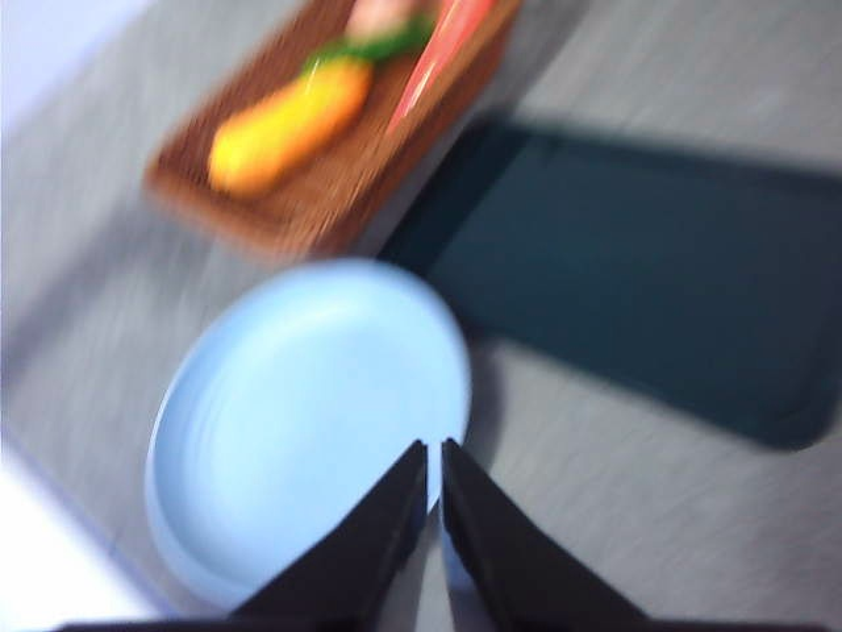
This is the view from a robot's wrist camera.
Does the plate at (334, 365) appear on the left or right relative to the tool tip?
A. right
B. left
B.
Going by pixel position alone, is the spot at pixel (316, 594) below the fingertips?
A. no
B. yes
B.
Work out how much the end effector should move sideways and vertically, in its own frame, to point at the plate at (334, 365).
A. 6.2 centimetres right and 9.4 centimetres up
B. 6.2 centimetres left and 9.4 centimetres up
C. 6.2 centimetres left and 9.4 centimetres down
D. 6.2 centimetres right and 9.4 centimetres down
C.
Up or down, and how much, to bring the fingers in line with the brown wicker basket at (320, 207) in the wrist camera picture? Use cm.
0.1 centimetres up
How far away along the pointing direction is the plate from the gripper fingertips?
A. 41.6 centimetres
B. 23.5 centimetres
B.
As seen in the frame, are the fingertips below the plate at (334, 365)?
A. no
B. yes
B.
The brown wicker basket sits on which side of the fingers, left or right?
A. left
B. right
A.
